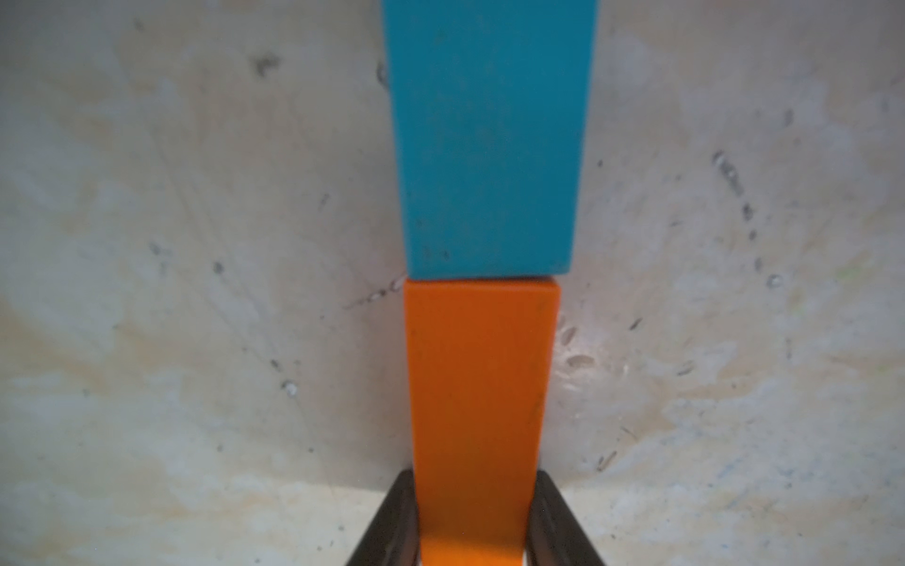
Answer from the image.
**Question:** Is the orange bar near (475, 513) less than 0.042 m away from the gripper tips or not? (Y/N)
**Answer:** Y.

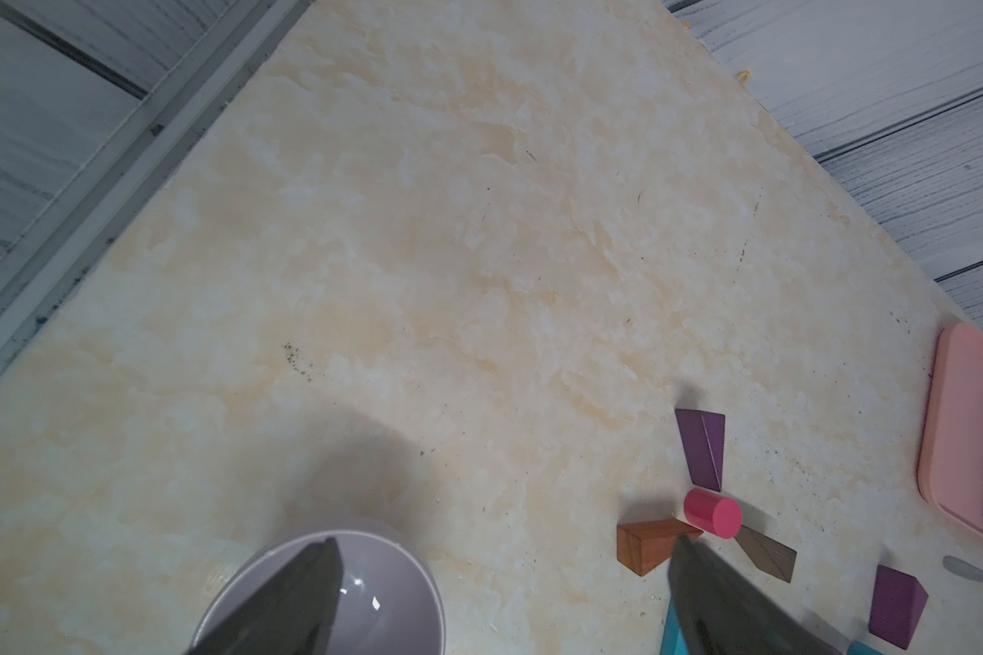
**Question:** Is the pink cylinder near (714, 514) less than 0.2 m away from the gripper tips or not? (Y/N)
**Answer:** N.

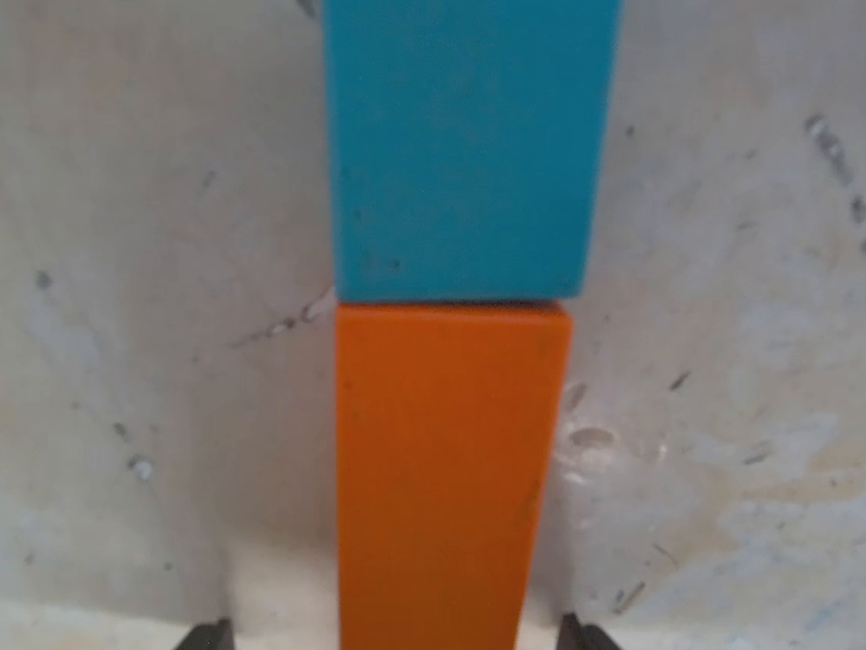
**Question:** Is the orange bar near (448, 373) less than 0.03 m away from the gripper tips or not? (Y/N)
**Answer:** N.

